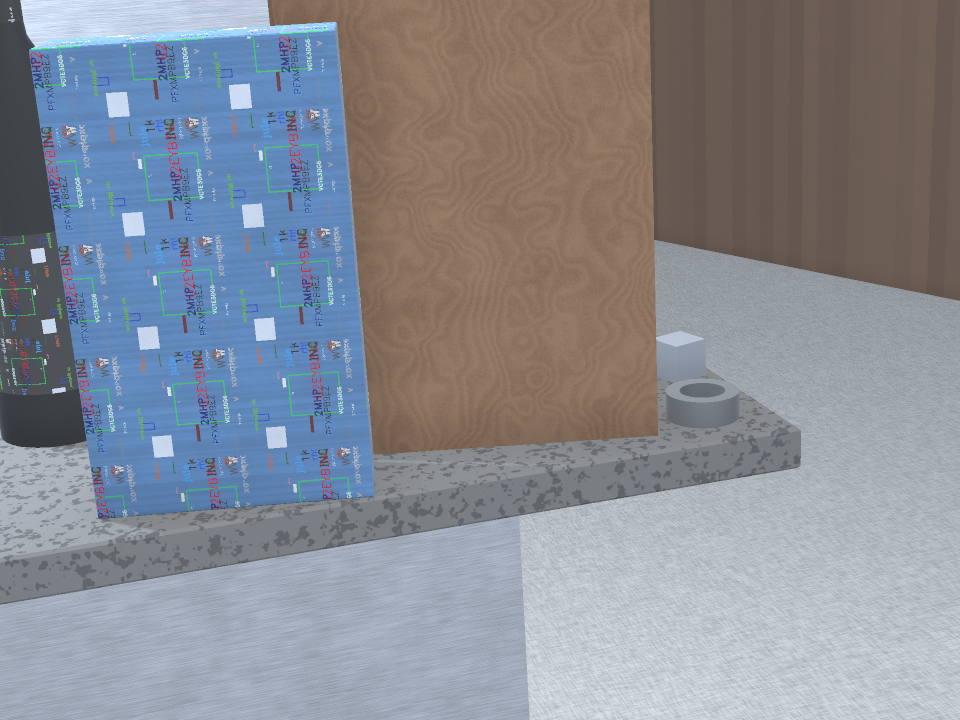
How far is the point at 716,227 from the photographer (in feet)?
17.641

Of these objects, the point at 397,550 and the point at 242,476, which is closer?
the point at 242,476

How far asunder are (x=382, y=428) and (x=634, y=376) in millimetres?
174

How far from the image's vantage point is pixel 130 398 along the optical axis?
2.886ft

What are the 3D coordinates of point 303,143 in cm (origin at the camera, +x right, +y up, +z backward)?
(-10.3, 12.7, -84.2)

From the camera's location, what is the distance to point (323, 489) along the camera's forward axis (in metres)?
0.907

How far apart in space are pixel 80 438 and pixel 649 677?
164.8 centimetres

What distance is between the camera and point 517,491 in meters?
0.937

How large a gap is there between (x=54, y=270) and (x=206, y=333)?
0.189m

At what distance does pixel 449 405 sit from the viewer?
97.4 centimetres

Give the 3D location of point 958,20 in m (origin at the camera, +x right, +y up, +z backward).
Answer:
(1.455, 1.033, -4.378)

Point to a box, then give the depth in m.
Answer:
[209, 265], 0.859 m

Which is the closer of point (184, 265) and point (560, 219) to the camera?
point (184, 265)

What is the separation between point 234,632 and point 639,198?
3.140 feet

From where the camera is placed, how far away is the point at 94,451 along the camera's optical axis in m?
0.888

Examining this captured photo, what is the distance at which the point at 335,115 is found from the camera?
0.838 meters

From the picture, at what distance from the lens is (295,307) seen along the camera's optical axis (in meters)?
0.871

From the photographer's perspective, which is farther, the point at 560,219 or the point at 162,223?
the point at 560,219
